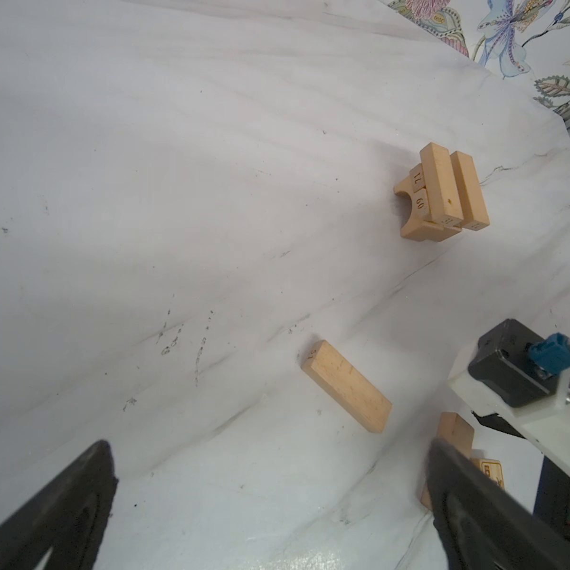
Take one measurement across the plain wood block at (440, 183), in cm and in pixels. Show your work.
Real size ≈ 7.8 cm
Edge pixels: (434, 143), (448, 225)
Size in pixels = √((448 − 434)² + (225 − 143)²) = 83 px
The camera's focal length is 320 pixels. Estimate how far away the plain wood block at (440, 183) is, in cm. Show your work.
Distance from the camera = focal length × real size / size in pixels = 320 × 7.8 / 83 = 30.1 cm
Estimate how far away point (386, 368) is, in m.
0.28
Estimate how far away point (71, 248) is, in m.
0.20
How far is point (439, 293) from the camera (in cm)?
34.1
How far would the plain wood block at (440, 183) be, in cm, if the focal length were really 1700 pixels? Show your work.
Distance from the camera = focal length × real size / size in pixels = 1700 × 7.8 / 83 = 159.8 cm
